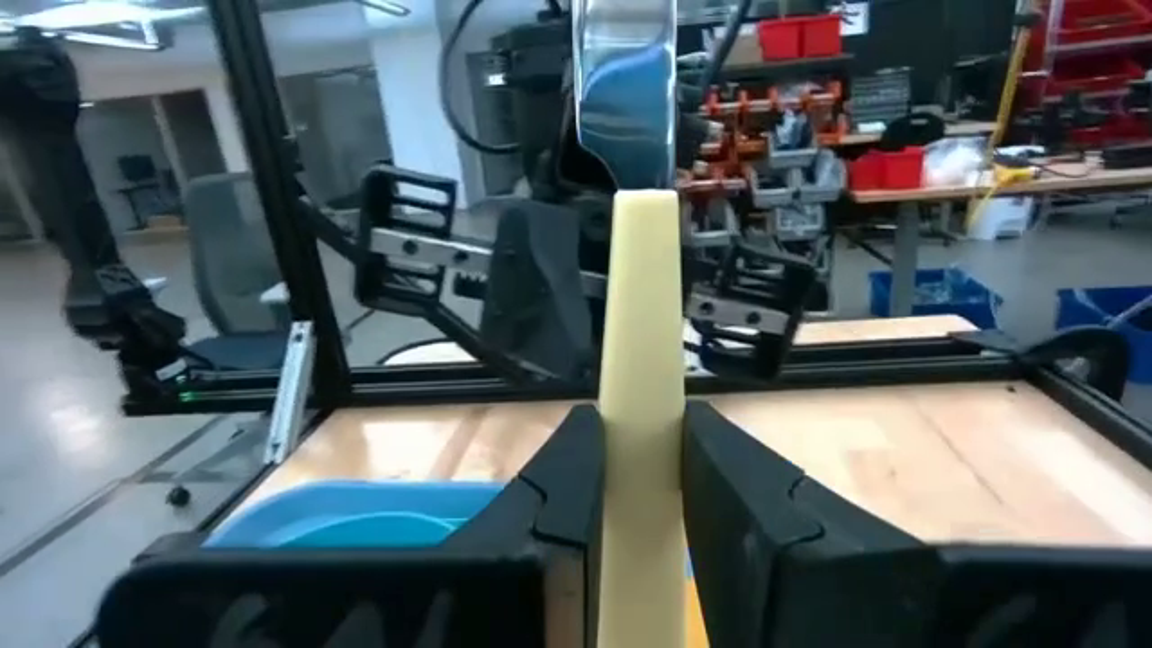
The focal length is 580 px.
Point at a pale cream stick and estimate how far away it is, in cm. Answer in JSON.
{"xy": [641, 366], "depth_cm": 10.0}
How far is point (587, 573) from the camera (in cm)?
6.2
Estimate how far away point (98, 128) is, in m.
4.511
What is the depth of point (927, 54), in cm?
359.9
